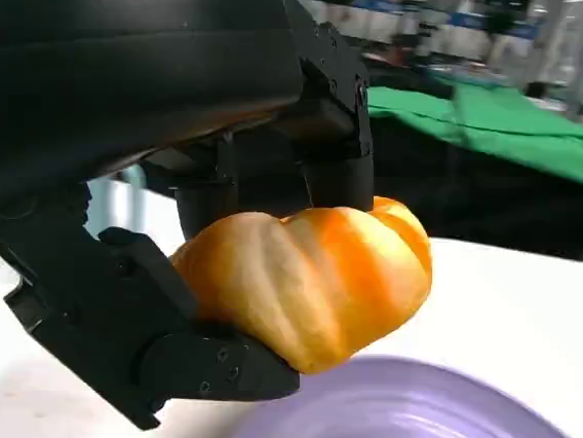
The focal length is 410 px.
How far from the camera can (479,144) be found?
633mm

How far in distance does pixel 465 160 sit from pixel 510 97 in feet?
2.054

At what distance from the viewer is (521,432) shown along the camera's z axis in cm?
21.7

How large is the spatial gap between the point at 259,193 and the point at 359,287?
22.43 inches

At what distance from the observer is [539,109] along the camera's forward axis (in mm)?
962

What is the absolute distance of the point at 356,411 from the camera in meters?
0.229

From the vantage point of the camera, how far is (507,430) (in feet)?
0.722

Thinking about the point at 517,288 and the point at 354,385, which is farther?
the point at 517,288

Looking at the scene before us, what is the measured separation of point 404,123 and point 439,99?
0.274m

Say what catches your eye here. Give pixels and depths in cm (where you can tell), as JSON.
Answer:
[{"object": "bread", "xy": [310, 278]}, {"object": "plate", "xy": [417, 415], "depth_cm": 23.1}]

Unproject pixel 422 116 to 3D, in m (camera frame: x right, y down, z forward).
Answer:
(0.215, -0.169, 0.653)

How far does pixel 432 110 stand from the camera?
70.7 cm

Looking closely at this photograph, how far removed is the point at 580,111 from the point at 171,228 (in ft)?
4.335

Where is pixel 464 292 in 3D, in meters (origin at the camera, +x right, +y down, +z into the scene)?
(0.164, 0.070, 0.378)

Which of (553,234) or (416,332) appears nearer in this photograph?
(416,332)

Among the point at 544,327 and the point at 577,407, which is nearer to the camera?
the point at 577,407

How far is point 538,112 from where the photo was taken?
900 millimetres

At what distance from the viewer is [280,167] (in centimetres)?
66.1
